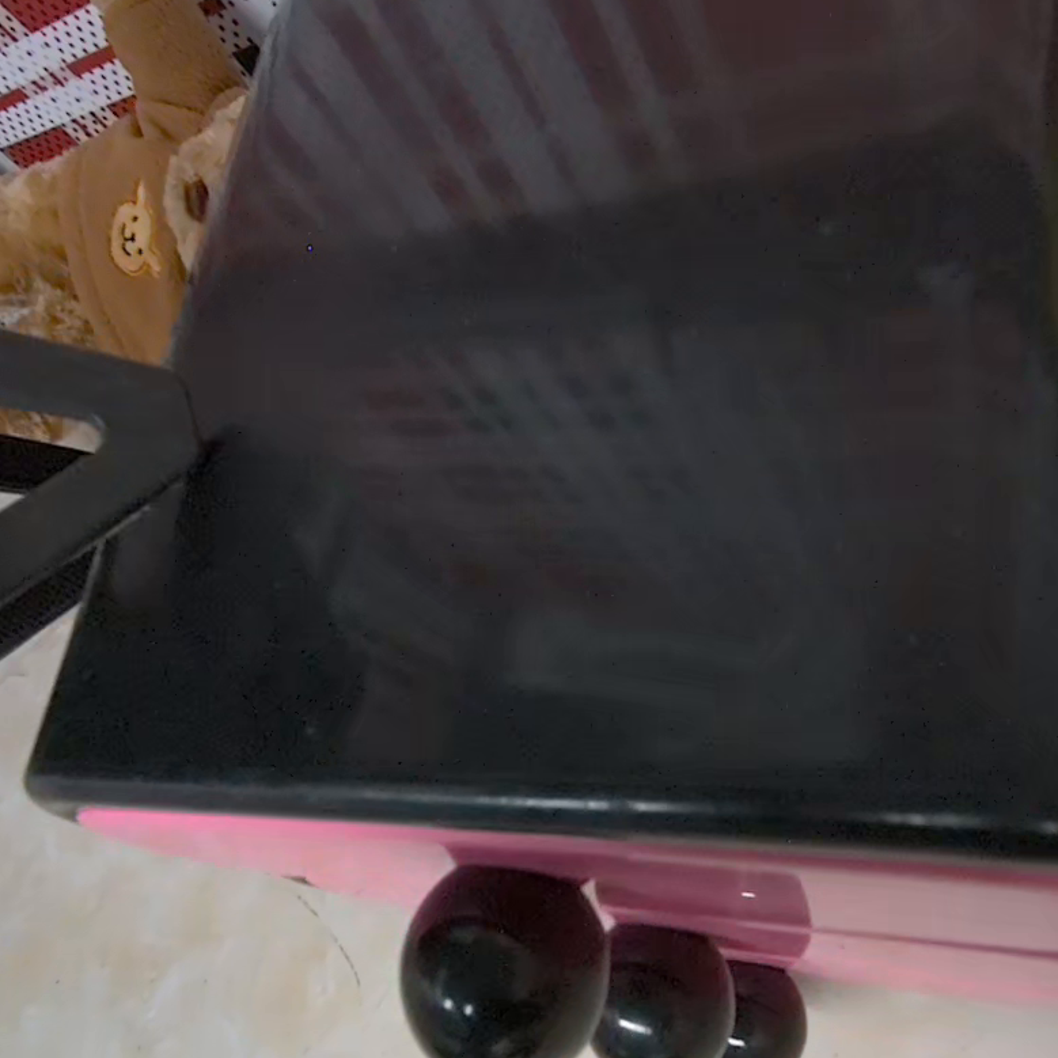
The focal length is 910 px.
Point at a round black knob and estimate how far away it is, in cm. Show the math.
Location: (508, 936)
Edge pixels: (402, 968), (604, 993)
Apparent span = sqrt((604 - 402)**2 + (993 - 968)**2) = 204 px
Actual span ~ 2.8 cm
Depth = focal length * actual span / apparent span = 910 * 2.8 / 204 = 12.5 cm
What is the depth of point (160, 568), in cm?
15.2
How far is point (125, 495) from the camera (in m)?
0.15
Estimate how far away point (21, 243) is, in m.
0.48
